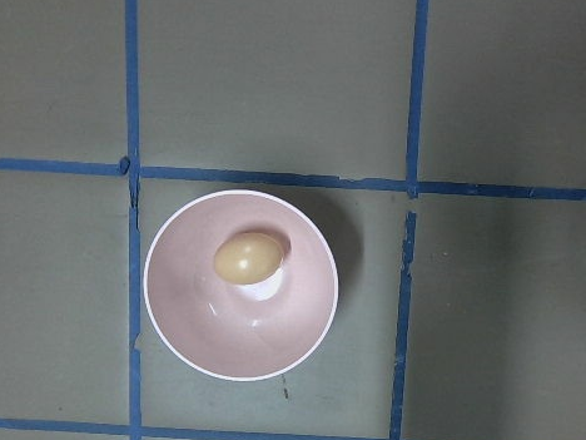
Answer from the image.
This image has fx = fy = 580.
Would you mind estimating how wide the bowl seen at 243,344 is in cm? Answer: 14.7 centimeters.
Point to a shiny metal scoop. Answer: Not in the image.
